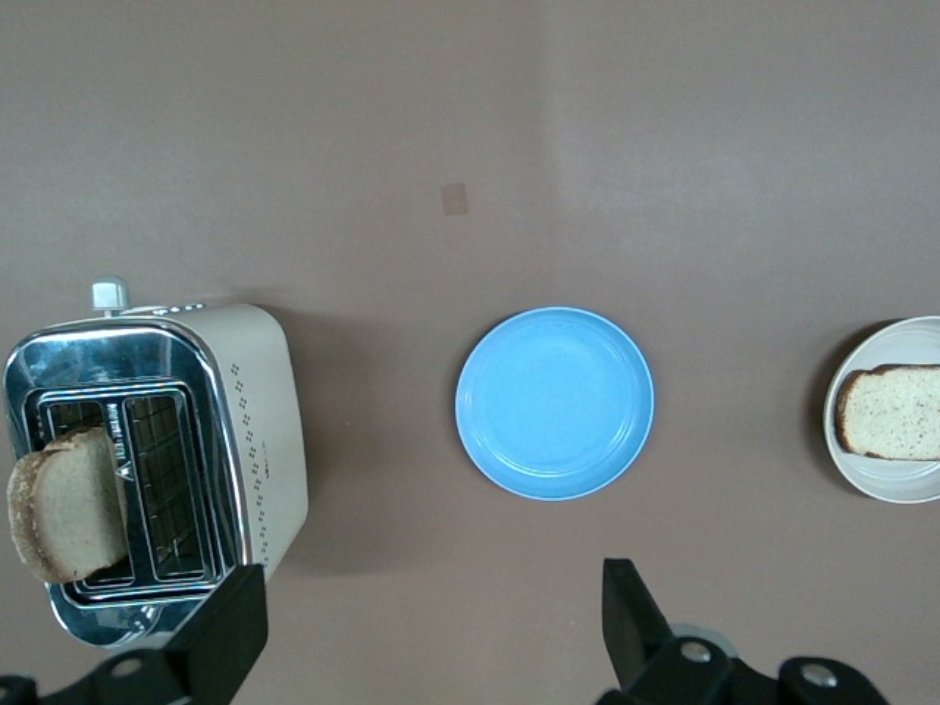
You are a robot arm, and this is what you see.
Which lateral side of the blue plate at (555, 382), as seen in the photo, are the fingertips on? left
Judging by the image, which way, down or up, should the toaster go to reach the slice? down
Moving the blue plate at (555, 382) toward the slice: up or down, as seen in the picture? down
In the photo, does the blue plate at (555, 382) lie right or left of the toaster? right
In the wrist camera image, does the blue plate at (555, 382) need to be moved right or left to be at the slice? left
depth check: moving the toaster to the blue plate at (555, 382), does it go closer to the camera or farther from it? farther
